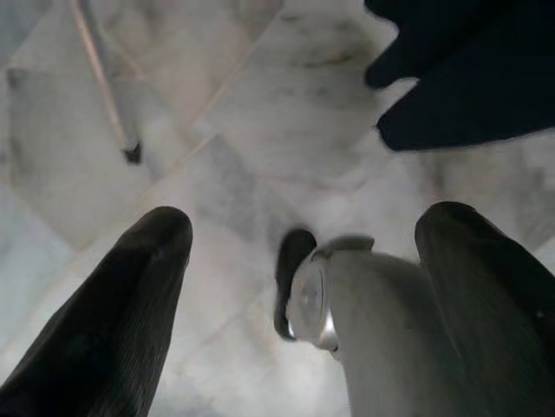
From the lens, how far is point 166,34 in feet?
1.80

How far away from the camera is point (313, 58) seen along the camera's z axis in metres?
0.57

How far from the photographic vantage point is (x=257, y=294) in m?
0.59

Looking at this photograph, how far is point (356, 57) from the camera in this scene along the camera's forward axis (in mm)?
574

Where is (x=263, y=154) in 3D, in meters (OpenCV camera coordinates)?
(-0.027, -0.093, 0.577)

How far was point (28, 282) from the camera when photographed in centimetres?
57.2

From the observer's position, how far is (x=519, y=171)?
60.2cm

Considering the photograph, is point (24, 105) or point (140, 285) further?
point (24, 105)

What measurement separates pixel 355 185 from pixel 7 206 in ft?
1.87

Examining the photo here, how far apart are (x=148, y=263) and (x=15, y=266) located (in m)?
0.65

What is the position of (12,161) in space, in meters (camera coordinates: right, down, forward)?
(-0.426, -0.080, 0.551)

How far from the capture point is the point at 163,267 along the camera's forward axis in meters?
0.08

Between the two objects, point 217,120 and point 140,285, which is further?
point 217,120

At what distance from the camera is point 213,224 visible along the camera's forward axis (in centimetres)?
58.1

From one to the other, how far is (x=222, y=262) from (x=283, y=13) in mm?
419

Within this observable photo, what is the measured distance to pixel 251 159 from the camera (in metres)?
0.58

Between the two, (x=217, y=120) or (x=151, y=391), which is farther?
(x=217, y=120)

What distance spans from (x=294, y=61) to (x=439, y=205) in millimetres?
530

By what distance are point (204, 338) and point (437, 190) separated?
1.550 ft

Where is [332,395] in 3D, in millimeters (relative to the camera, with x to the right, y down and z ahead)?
(93, 324, 614)

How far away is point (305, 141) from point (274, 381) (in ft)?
1.36
